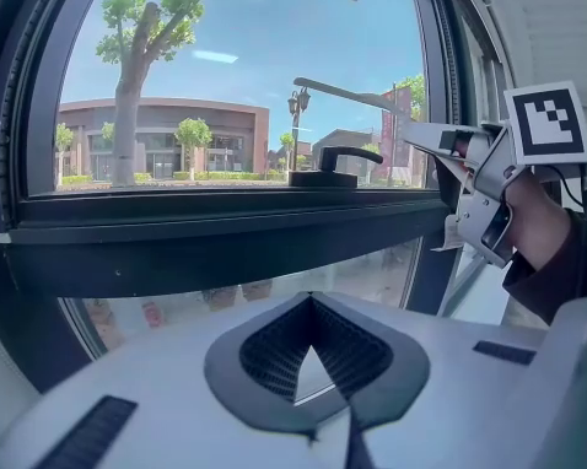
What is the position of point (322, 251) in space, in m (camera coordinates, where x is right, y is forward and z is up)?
(0.038, 0.246, -0.022)

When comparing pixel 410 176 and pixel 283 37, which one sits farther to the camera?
pixel 410 176

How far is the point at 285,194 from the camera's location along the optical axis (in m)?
0.21

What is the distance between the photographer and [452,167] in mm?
152

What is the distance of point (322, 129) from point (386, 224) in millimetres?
194

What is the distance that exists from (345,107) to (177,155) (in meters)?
0.29

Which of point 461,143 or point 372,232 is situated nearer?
point 461,143

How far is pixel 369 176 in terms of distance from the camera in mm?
334

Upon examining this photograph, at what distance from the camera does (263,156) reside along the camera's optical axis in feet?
0.83

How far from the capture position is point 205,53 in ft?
0.55

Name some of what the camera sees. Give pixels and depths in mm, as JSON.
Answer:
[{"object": "squeegee blade", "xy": [339, 92], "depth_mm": 267}]

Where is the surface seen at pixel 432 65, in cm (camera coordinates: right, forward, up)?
(40.5, 31.8, 47.8)

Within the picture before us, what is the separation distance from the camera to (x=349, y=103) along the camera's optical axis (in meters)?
0.28

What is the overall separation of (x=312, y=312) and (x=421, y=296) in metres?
0.65

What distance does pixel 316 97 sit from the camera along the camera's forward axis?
253 mm

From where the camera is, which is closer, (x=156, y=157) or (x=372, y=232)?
(x=156, y=157)

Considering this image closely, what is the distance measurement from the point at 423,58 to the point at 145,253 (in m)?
0.77

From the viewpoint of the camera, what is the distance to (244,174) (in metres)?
0.25
